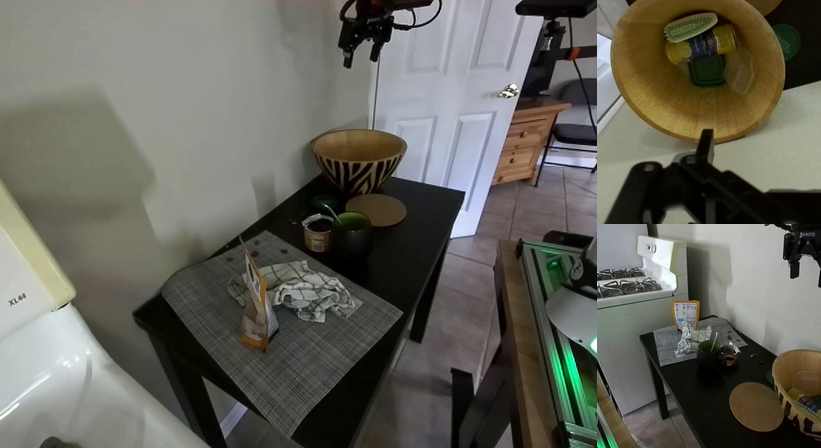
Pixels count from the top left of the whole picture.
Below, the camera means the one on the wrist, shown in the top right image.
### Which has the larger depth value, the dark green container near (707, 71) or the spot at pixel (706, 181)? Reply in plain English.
The dark green container near (707, 71) is deeper.

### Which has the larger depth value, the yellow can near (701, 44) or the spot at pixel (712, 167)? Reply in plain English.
The yellow can near (701, 44) is deeper.

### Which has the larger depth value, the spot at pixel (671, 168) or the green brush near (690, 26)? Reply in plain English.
The green brush near (690, 26) is deeper.

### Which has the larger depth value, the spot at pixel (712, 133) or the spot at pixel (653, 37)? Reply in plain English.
The spot at pixel (653, 37) is deeper.

